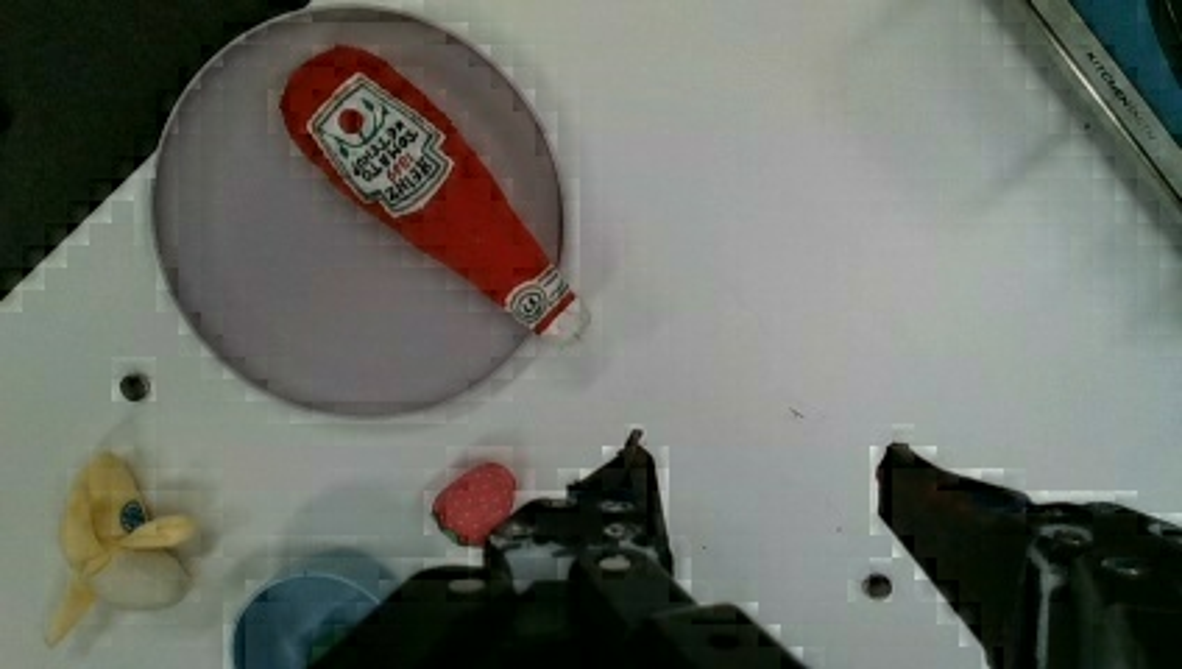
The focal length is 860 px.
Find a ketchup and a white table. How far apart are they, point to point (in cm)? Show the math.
Ketchup: pixel (419, 190), depth ≈ 49.0 cm
White table: pixel (837, 210), depth ≈ 54.0 cm
Difference across the image ≈ 25.2 cm
Depth difference = 54.0 - 49.0 = 5.0 cm
Distance = √(difference across the image² + depth difference²) = √(25.2² + 5.0²) = 25.7 cm
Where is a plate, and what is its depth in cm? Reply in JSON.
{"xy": [263, 305], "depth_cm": 52.5}
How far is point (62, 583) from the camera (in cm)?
52.3
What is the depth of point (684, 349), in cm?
53.3
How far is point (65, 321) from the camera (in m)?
0.527
